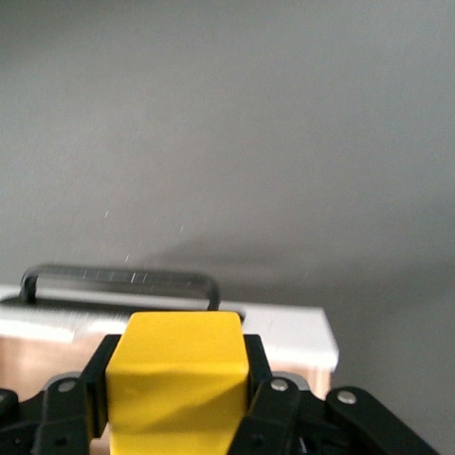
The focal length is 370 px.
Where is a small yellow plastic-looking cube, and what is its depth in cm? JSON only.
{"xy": [178, 367], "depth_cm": 12.4}
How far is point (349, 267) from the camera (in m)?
0.40
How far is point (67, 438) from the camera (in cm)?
8.5
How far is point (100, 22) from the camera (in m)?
0.40
